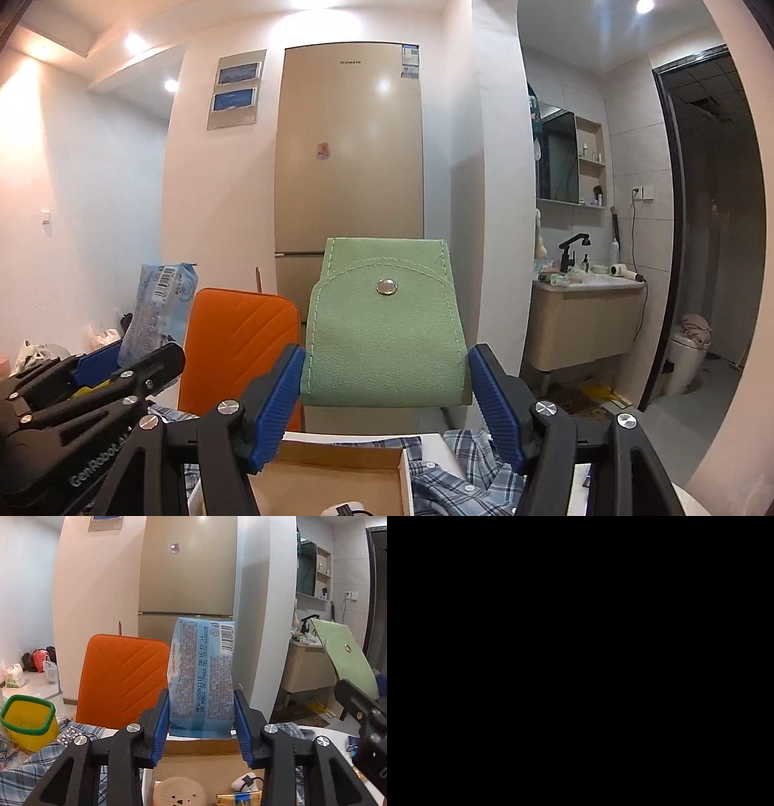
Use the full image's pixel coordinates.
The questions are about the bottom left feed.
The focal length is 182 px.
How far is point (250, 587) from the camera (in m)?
1.302
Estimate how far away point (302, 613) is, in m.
1.627
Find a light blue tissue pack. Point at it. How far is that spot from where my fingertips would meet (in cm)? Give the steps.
Where the fingertips would meet: at (199, 694), depth ≈ 13.1 cm
Light blue tissue pack: at (202, 678), depth ≈ 11.0 cm
Forward = object depth - fingertip depth = 11.0 - 13.1 = -2.1 cm
Right of the fingertips ≈ 0.2 cm
Down from the fingertips ≈ -1.6 cm
Total distance = √(forward² + right² + down²) = √((-2.1)² + 0.2² + (-1.6)²) = 2.6 cm
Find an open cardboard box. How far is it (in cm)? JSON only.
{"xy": [200, 751], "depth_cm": 32.7}
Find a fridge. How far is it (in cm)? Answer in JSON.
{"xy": [189, 554], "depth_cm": 86.3}
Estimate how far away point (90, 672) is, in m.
0.565
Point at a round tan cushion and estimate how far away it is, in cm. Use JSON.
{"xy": [180, 801], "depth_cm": 19.2}
